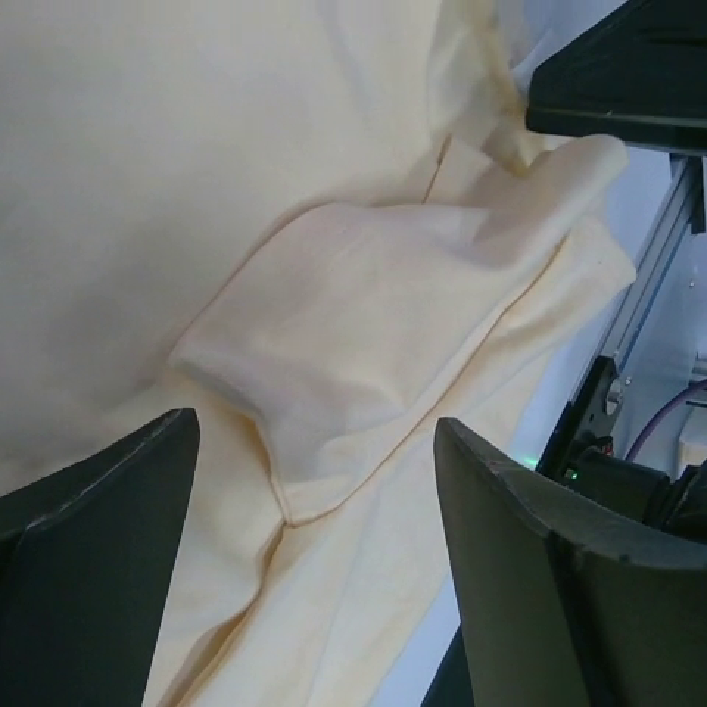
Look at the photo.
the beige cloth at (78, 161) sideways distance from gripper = 5.6 centimeters to the left
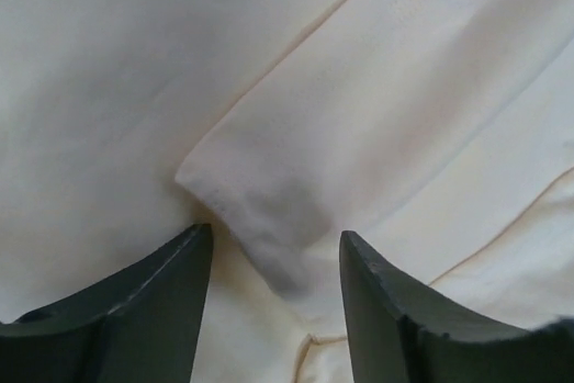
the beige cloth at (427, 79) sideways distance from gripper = 6.0 centimeters to the right
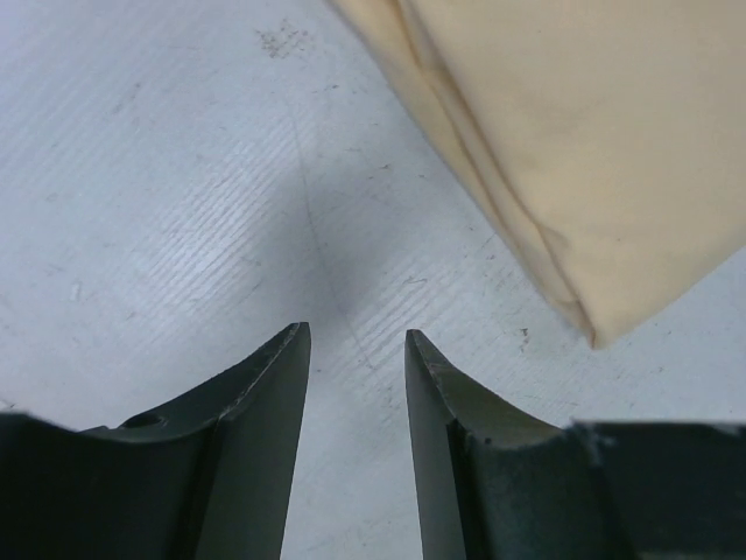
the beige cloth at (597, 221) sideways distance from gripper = 9.8 centimeters to the right
